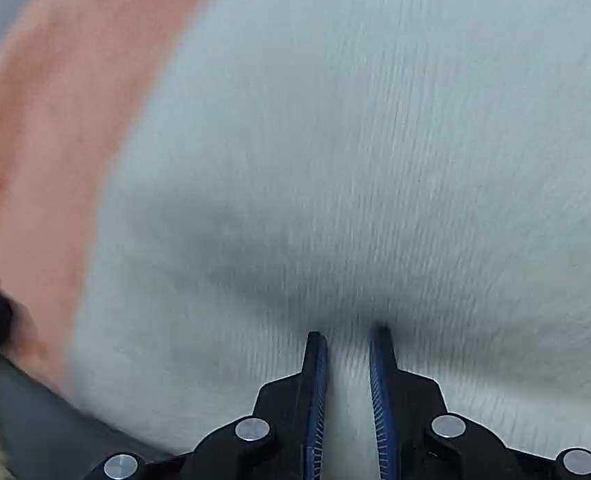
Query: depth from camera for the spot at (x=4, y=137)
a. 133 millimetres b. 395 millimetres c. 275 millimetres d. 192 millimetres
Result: b.
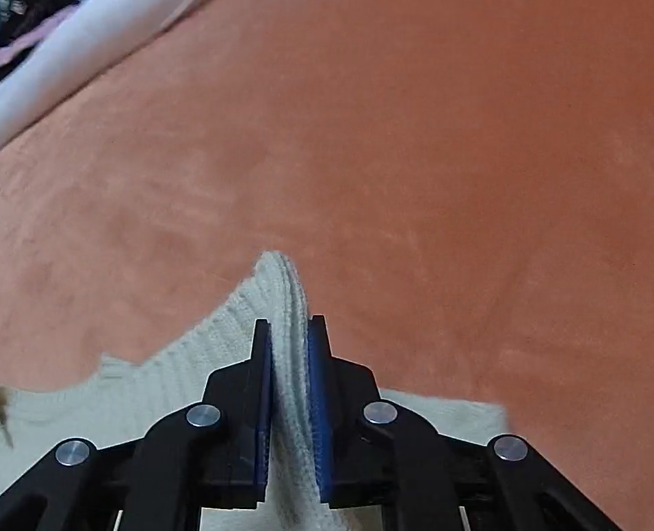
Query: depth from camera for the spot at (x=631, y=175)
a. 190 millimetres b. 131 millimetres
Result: a.
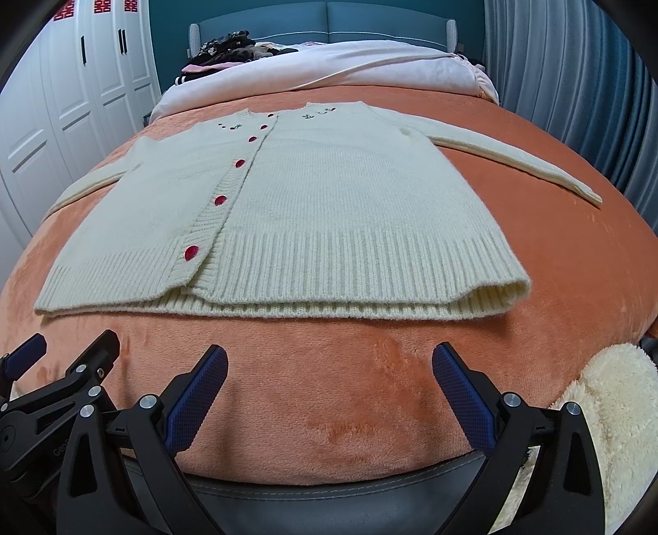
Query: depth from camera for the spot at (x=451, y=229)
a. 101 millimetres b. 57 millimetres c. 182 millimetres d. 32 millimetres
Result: c.
